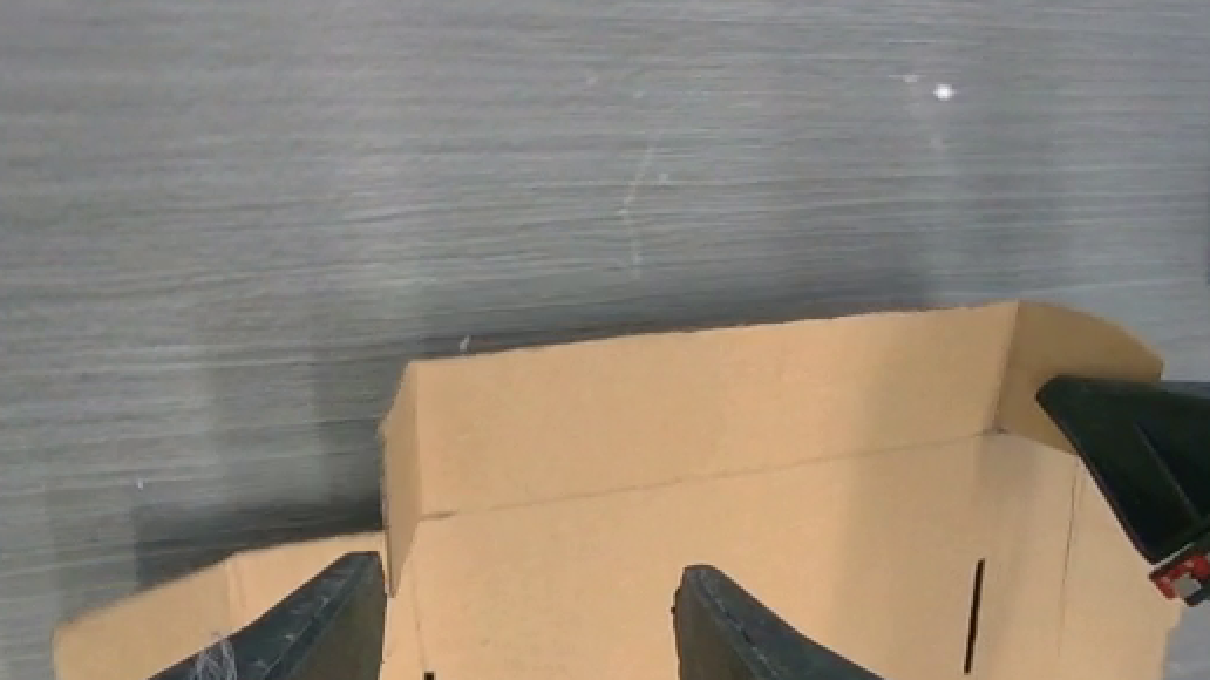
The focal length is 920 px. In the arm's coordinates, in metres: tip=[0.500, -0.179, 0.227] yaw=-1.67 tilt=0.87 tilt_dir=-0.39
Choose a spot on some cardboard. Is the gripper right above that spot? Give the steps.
Cardboard: pixel (868, 467)
Where the gripper would land: (341, 471)
Error right in the image ~ 0.205 m
Error up in the image ~ 0.003 m
Image right, in the arm's axes = (cos(yaw), sin(yaw)) = (cos(-1.67), sin(-1.67)) = (-0.099, -0.995)
Image up, in the arm's axes = (-sin(yaw), cos(yaw)) = (0.995, -0.099)
Move = error right * image right + error up * image up = 0.205 * (-0.099, -0.995) + 0.003 * (0.995, -0.099) = (-0.017, -0.204) m
New position = tip + move = (0.500, -0.179) + (-0.017, -0.204) = (0.483, -0.383) m
Length of the move = sqrt((-0.017)**2 + (-0.204)**2) = 0.205 m
Lined up (within 0.02 m)? 0.205 >= 0.02, so no
